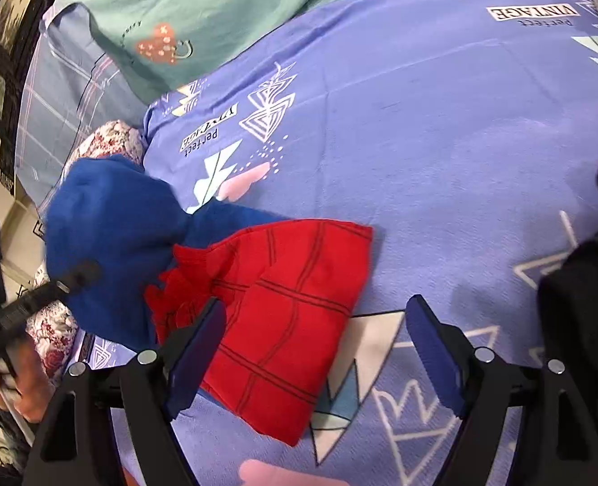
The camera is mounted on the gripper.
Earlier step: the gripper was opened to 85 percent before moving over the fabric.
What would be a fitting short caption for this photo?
Gripper over cloth on a patterned bedsheet
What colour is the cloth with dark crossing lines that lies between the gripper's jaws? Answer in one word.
Red
Give me the range from the camera to the point at (383, 390).
Around 14.5 cm
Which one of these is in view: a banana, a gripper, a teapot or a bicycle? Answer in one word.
Gripper
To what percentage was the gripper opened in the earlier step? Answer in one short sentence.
The gripper was opened to 85 percent.
